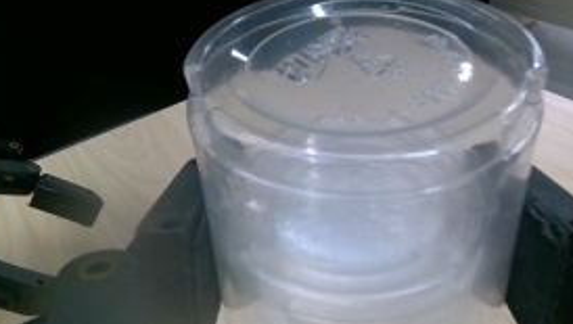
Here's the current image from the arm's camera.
Q: Depth-wise, which is further back, point <406, 253> or point <82, 107>?
A: point <82, 107>
Q: How far back from point <354, 272> is point <569, 170> along the optical axis? A rough figure will do.
A: 271 millimeters
Q: Quick check: how far is point <569, 170> from point <318, 245>? A rough figure will do.
A: 348 millimeters
Q: How far is point <565, 141> from me, looking through this camera? A rough figure will do.
A: 370 millimeters
Q: Could you tell me how far apart point <82, 107> and point <565, 141> really are? A rough figure will do.
A: 790 millimeters
Q: Estimate the real-world distance between point <103, 274> and point <406, 253>. A rough figure will do.
A: 46 millimeters
Q: Find the distance between point <318, 245> and the camera. A rough figure will do.
A: 69 millimeters
Q: Estimate how far from the lens point <103, 274> is. A rough figure will do.
A: 70 millimeters
